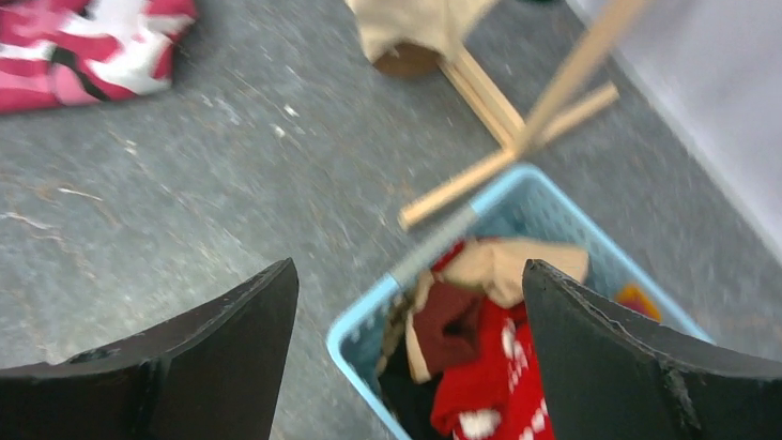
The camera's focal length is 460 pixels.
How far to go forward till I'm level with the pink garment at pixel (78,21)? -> 11.9 in
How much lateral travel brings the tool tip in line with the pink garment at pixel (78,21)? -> 11.5 in to the left
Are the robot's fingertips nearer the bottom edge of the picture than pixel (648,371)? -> no
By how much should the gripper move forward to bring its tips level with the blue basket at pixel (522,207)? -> 7.0 in
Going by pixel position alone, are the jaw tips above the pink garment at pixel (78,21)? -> no
